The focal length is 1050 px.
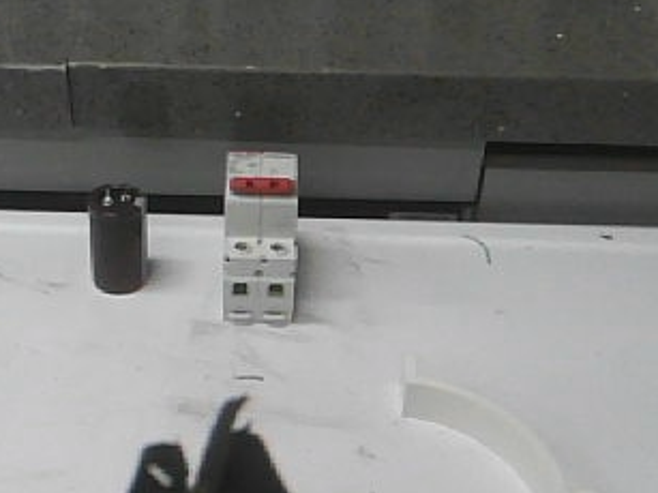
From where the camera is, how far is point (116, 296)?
541 mm

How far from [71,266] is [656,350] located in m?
0.30

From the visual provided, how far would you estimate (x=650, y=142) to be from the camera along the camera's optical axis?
1.908 ft

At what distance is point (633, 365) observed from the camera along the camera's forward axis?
0.53 metres

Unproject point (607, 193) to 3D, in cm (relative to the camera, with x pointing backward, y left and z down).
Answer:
(-62.0, -15.4, -3.0)

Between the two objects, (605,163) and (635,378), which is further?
(605,163)

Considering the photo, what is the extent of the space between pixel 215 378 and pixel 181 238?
0.375 feet

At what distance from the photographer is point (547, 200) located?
621 mm

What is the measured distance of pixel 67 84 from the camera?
54.8cm

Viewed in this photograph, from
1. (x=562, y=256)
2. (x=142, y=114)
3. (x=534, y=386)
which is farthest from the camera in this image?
(x=562, y=256)

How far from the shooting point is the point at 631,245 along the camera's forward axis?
61.1 cm

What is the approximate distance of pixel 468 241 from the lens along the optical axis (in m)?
0.60

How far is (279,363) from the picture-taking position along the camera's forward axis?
0.51 m

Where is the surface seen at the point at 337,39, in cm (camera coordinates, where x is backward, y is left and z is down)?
(-58.2, -0.4, -11.3)

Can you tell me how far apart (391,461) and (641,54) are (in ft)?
0.87

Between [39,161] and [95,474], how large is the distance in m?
0.21

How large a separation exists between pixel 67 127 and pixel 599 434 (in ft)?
1.01

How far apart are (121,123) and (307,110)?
0.10 meters

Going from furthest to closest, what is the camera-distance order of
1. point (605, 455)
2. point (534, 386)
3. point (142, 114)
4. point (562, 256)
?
point (562, 256) → point (142, 114) → point (534, 386) → point (605, 455)

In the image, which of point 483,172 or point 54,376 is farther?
point 483,172

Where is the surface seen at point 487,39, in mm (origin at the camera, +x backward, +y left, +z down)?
(-591, -85, -113)

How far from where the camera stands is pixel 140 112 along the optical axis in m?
0.56
